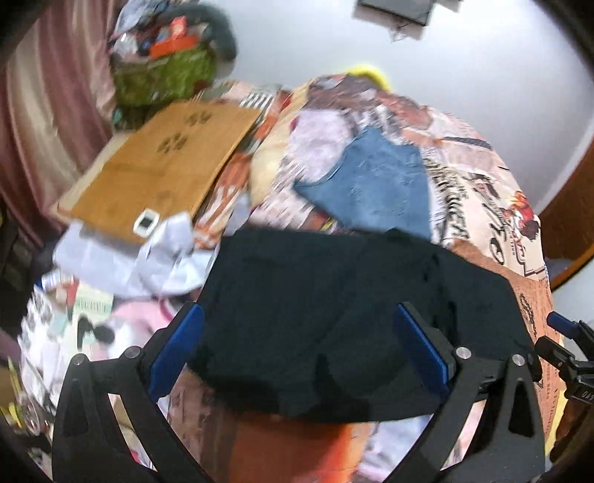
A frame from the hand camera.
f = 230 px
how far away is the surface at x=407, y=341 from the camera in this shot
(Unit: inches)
approx. 3.5 inches
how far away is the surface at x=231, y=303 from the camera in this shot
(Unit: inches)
approx. 8.6 inches
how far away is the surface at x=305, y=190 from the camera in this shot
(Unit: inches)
approx. 14.5 inches
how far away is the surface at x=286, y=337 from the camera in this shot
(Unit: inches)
approx. 8.1 inches
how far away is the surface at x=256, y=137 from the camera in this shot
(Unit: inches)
approx. 25.7 inches
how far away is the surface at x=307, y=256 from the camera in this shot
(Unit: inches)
approx. 10.4 inches
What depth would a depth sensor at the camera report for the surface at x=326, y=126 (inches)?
approx. 19.7 inches
